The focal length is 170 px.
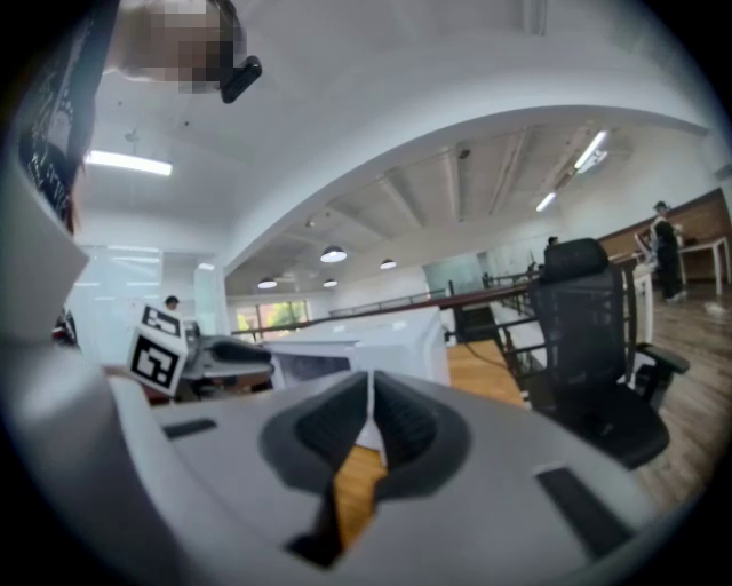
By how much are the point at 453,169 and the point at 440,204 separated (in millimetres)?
1436

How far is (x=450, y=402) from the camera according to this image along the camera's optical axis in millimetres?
62

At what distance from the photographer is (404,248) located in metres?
5.716

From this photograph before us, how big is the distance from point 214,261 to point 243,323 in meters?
2.706

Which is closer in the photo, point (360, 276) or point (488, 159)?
point (488, 159)

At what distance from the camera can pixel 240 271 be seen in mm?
4472

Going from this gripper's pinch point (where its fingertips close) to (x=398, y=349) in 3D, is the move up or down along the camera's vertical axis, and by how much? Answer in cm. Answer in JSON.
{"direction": "down", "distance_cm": 2.9}

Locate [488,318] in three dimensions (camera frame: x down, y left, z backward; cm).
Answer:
(92.3, -318.3, -407.8)

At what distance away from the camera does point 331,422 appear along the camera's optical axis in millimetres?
67

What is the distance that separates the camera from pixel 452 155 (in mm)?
2671

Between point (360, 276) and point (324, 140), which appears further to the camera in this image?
point (360, 276)

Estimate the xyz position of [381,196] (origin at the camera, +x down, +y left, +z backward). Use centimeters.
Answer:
(-214.8, -25.2, -391.3)

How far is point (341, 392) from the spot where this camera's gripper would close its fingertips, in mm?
30

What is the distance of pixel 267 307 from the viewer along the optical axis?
4920 mm

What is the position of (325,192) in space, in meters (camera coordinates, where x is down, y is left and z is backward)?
(-0.865, 0.430, -1.483)

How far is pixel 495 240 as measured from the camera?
4.595 meters

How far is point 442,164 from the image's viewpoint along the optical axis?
3.034 metres

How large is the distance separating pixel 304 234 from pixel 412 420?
4.858m

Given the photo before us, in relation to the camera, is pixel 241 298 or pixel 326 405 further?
pixel 241 298

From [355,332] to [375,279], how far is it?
18.391 feet

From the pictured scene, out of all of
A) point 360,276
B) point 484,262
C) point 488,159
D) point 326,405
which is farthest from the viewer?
point 360,276

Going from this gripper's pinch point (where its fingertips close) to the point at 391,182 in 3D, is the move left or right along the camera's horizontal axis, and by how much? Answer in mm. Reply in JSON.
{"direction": "right", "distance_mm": 467}

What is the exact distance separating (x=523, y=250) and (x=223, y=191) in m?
7.773

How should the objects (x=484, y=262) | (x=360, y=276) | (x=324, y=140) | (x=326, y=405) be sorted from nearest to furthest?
(x=326, y=405), (x=324, y=140), (x=484, y=262), (x=360, y=276)

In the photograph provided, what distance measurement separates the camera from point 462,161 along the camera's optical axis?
2.907 meters

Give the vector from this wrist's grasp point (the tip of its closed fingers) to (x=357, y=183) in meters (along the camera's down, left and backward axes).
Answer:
(-0.979, 0.118, -1.338)

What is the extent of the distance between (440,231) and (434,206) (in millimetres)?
1009
